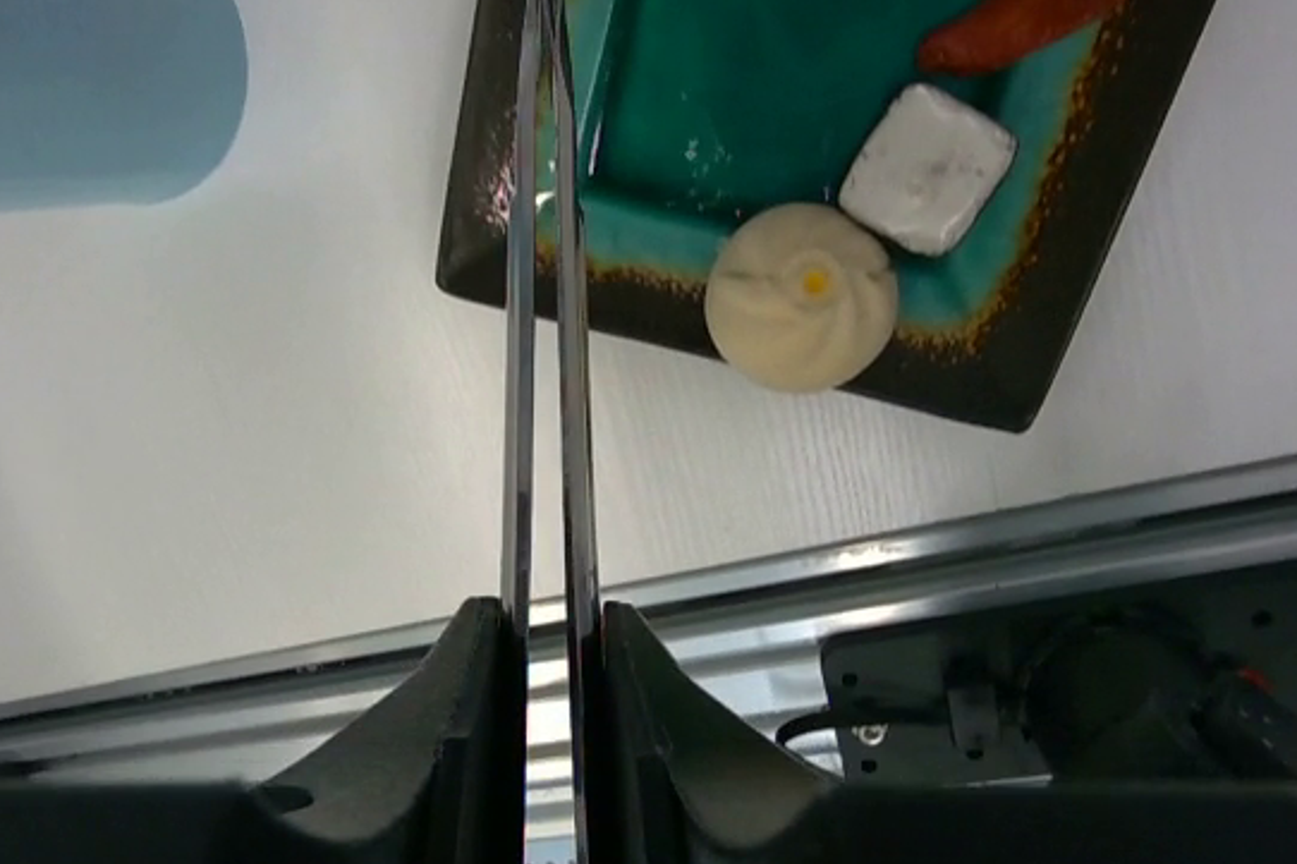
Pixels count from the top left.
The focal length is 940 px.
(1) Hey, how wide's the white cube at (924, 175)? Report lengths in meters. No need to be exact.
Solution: 0.04 meters
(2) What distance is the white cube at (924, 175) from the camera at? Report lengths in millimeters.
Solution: 275 millimeters
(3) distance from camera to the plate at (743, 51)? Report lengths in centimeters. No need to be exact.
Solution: 30 centimeters
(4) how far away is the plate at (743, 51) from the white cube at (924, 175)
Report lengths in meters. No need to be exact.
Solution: 0.07 meters
